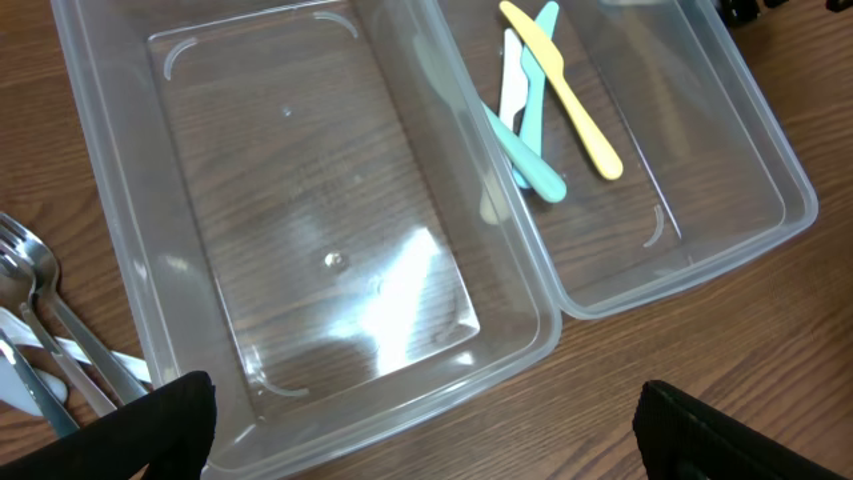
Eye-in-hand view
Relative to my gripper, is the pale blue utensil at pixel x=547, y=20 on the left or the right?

Right.

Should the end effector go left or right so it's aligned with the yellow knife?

Right.

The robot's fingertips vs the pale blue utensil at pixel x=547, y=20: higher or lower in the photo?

Lower.

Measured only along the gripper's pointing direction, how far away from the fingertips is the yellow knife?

27.0 cm.

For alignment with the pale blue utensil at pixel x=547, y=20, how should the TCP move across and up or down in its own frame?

Right: 10.1 cm and up: 8.0 cm.

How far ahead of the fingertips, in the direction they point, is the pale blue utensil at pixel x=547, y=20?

34.4 cm.

